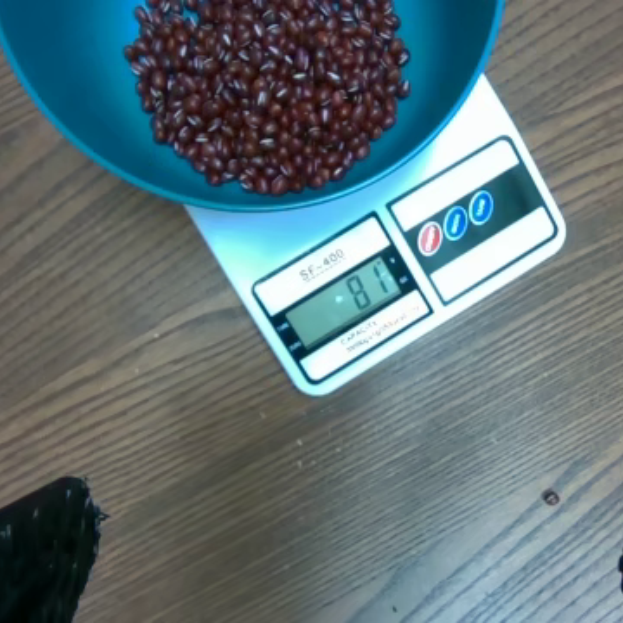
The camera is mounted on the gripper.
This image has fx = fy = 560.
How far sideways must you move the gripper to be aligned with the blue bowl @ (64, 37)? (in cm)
11.3 centimetres left
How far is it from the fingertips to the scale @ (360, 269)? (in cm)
17.7 centimetres
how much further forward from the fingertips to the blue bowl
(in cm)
15.8 centimetres
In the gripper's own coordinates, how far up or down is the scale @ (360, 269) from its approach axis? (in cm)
2.5 centimetres down
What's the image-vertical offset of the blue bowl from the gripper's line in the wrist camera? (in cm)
7.3 centimetres up
